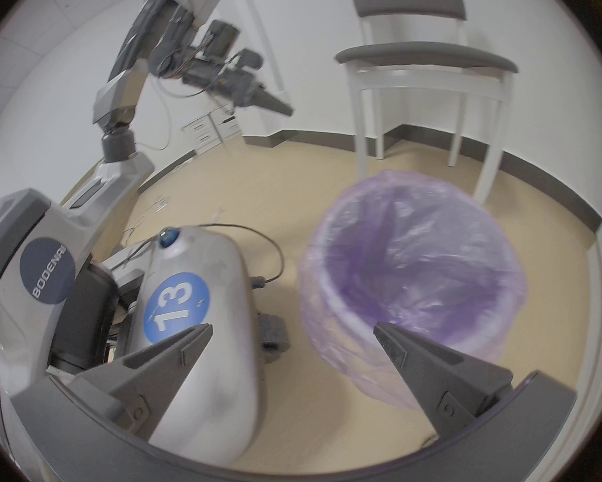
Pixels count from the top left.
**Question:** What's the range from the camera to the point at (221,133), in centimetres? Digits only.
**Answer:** 205.0

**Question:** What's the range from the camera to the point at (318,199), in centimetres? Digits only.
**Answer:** 65.5

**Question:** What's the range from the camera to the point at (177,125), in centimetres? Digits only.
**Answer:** 175.2

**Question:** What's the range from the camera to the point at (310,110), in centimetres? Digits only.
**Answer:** 87.7

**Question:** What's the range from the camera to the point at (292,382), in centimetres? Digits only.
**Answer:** 29.3

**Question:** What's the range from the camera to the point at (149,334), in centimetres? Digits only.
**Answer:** 14.4

